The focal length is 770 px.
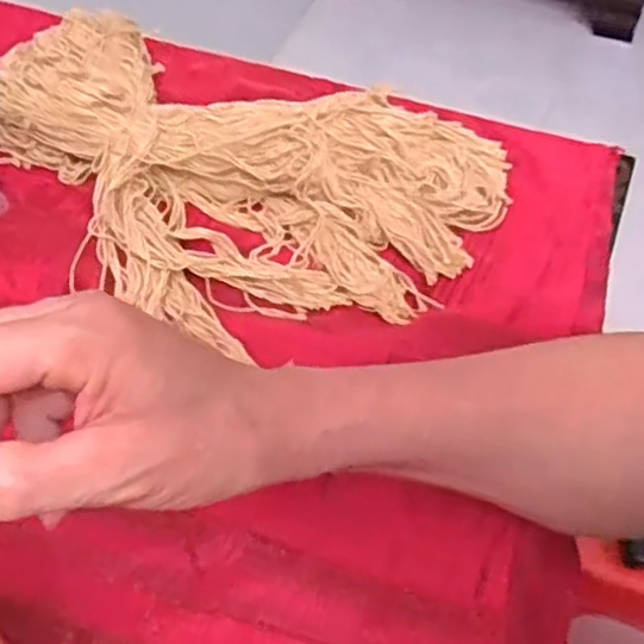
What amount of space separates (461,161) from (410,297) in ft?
0.376

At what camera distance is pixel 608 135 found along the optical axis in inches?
98.16

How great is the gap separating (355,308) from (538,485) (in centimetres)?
16.8

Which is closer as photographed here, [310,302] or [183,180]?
[310,302]

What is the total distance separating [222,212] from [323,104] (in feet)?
0.341

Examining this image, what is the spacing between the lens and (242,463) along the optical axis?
0.955ft

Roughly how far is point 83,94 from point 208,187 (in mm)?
111

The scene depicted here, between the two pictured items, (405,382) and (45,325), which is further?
(405,382)

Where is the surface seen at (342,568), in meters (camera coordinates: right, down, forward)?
(0.010, 0.124, 0.390)

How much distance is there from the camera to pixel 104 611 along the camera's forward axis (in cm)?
38.0

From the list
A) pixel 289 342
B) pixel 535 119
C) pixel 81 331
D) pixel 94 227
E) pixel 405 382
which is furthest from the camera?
pixel 535 119

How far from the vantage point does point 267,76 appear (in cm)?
62.1

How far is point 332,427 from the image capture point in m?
0.313

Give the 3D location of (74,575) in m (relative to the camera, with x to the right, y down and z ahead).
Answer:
(-0.125, 0.128, 0.388)

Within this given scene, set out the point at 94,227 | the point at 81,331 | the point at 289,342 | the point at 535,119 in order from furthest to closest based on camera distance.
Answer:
1. the point at 535,119
2. the point at 94,227
3. the point at 289,342
4. the point at 81,331

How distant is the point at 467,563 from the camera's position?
394 millimetres

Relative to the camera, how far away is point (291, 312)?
48.2 cm

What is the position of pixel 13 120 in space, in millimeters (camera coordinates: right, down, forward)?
(-225, -147, 557)

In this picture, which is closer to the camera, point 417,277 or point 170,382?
point 170,382

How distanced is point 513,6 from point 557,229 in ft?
5.760

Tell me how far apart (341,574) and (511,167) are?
0.312m

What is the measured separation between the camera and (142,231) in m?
0.510

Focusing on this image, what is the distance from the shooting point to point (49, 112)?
541mm
